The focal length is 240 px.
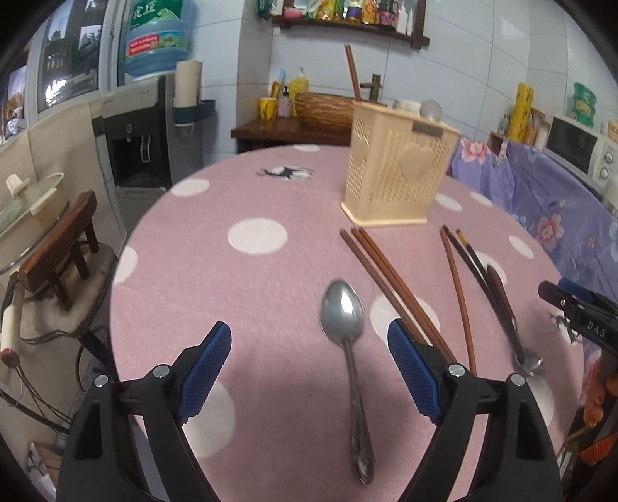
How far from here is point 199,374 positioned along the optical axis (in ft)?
0.240

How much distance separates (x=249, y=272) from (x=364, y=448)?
0.602ft

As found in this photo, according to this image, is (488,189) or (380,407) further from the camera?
(488,189)

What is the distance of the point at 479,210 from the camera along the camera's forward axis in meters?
0.424

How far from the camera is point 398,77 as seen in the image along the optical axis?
879mm

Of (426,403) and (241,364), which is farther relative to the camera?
(241,364)

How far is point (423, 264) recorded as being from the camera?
262mm

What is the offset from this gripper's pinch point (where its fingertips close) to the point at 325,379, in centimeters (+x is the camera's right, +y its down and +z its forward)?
(1.1, 5.1, 2.5)

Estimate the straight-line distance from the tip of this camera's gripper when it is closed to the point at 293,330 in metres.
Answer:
0.060

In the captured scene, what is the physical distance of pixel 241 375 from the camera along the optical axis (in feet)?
0.493

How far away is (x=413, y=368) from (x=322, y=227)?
23.6cm

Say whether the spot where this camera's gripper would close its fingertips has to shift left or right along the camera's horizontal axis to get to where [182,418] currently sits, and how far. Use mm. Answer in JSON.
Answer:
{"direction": "left", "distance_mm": 40}

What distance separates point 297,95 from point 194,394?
0.970 metres

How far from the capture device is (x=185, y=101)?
55.8cm

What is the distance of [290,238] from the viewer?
0.899 ft

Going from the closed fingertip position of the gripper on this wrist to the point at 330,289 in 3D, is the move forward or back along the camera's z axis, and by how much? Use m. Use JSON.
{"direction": "forward", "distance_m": 0.065}

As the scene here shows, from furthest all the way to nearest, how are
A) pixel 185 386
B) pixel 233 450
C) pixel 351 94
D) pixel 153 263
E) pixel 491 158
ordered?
pixel 351 94
pixel 491 158
pixel 153 263
pixel 233 450
pixel 185 386

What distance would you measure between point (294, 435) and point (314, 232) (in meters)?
0.222

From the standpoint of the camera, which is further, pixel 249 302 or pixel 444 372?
pixel 249 302

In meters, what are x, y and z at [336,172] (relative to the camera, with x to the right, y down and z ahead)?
(0.053, -0.177, 0.456)

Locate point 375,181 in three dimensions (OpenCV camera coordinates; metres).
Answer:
(0.078, -0.093, 0.266)

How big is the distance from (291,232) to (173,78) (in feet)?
2.377

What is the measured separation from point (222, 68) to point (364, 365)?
3.328ft

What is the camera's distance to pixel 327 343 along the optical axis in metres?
0.178

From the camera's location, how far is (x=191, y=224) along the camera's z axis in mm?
280

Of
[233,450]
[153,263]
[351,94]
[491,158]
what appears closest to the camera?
[233,450]

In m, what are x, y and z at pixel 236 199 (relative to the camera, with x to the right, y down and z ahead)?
(-0.110, -0.091, 0.337)
